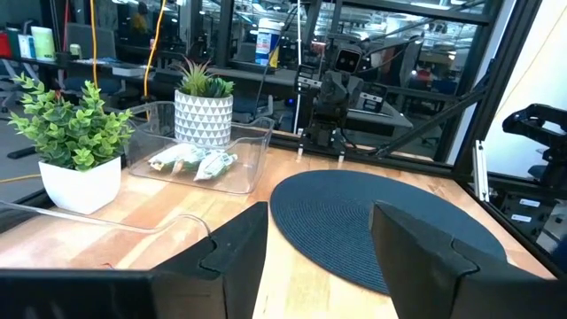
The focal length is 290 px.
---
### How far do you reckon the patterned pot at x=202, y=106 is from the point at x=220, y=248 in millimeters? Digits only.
609

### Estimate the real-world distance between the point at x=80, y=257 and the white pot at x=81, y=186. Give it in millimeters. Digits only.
94

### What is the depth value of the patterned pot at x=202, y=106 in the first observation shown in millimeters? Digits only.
634

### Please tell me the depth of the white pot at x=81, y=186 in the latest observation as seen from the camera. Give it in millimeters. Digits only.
363

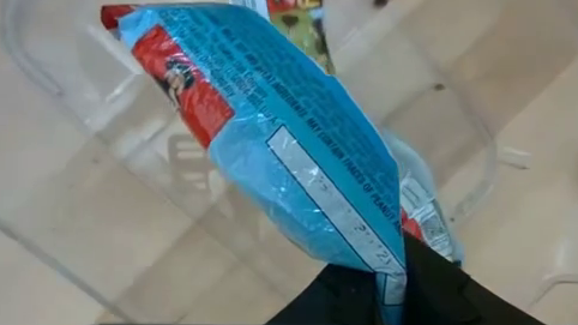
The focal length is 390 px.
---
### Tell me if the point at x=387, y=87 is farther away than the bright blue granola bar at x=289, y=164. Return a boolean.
True

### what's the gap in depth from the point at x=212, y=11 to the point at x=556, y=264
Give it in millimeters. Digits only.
135

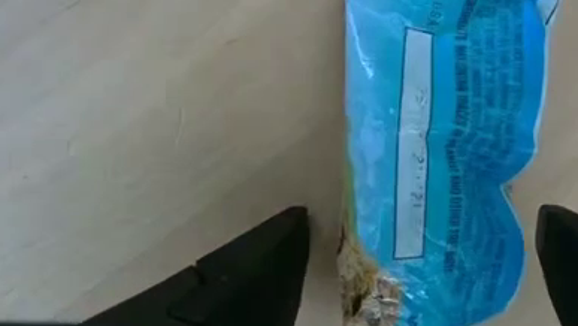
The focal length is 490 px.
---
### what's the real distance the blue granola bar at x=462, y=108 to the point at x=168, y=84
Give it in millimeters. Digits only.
60

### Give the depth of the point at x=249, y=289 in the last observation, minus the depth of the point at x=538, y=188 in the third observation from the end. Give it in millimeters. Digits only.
-650

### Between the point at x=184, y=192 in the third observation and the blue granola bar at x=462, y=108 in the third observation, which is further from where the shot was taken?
point at x=184, y=192 in the third observation

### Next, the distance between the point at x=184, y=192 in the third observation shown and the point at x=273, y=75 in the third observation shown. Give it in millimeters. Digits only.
31

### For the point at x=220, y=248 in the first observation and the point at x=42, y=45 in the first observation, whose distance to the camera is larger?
point at x=42, y=45 in the first observation

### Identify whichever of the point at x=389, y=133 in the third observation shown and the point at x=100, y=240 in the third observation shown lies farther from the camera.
point at x=100, y=240 in the third observation shown

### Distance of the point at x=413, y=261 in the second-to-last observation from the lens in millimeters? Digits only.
79

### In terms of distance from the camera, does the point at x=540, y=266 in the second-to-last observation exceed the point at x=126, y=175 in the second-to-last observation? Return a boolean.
True

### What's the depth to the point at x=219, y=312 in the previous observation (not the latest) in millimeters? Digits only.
213

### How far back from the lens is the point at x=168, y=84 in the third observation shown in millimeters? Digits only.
104

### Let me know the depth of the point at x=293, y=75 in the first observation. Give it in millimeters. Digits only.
1193

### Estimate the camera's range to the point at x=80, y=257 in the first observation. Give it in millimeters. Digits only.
317

